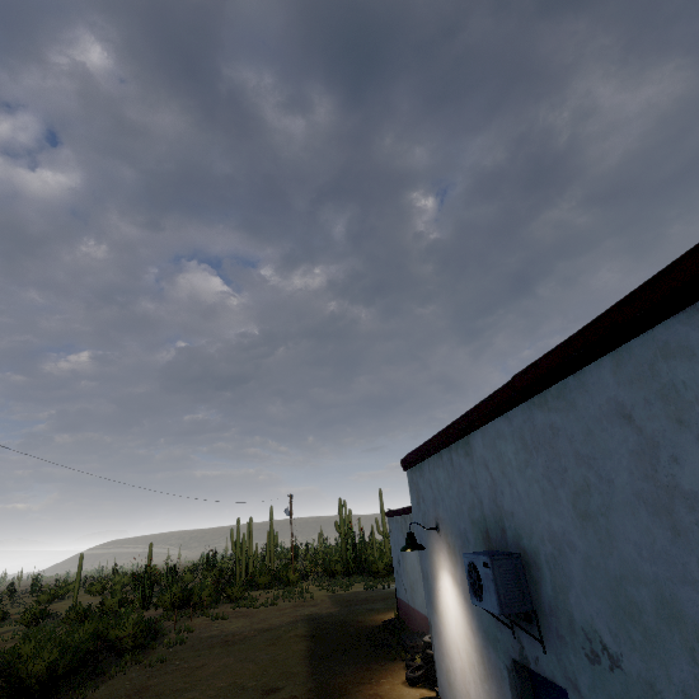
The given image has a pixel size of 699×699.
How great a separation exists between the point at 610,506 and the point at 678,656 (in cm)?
94

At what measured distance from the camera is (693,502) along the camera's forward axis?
8.35 feet

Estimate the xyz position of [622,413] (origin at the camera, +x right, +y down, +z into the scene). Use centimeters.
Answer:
(203, 48, 306)

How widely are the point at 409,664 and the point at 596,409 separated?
37.9 feet

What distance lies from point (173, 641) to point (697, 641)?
23.5 m

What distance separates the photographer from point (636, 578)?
3010 mm

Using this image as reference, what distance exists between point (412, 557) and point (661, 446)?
14.2 meters

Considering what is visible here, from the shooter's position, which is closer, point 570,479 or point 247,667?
point 570,479

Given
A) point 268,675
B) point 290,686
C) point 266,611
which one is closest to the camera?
point 290,686

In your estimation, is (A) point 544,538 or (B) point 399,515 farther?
(B) point 399,515

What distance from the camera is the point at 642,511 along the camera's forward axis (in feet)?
9.59

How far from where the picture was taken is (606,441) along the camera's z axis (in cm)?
322

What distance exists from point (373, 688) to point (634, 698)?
9.66m

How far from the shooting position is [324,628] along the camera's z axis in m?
17.4

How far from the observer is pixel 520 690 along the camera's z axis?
4.79 meters

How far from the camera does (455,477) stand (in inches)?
250

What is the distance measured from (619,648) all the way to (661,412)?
1.96 m

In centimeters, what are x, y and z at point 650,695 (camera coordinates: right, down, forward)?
(213, 246, 294)

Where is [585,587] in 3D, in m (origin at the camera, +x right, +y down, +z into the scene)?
(2.03, 2.06, 3.56)

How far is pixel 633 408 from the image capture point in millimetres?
2953

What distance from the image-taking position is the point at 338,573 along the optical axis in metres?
40.6

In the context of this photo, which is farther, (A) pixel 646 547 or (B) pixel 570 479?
(B) pixel 570 479

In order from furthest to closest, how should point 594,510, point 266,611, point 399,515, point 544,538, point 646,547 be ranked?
point 266,611 > point 399,515 > point 544,538 > point 594,510 > point 646,547
